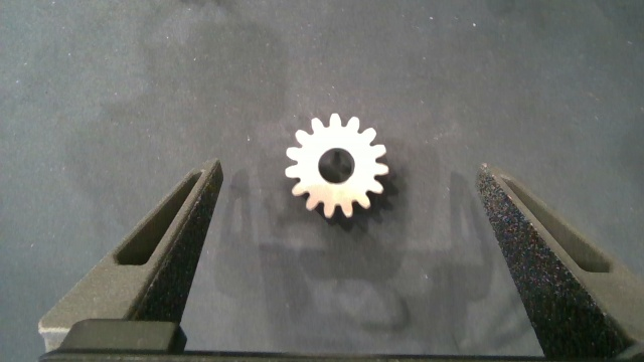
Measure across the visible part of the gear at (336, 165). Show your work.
True span ~ 3.9 cm
Endpoints: (286, 168), (380, 163)
Apparent span = sqrt((380 - 286)**2 + (168 - 163)**2) = 94 px
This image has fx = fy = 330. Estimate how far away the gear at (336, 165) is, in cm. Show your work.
Depth = focal length * true span / apparent span = 330 * 3.9 / 94 = 13.7 cm
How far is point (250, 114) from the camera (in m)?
0.158
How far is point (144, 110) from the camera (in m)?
0.158
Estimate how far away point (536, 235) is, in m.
0.086
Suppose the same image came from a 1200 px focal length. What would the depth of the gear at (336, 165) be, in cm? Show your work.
Depth = focal length * true span / apparent span = 1200 * 3.9 / 94 = 49.8 cm
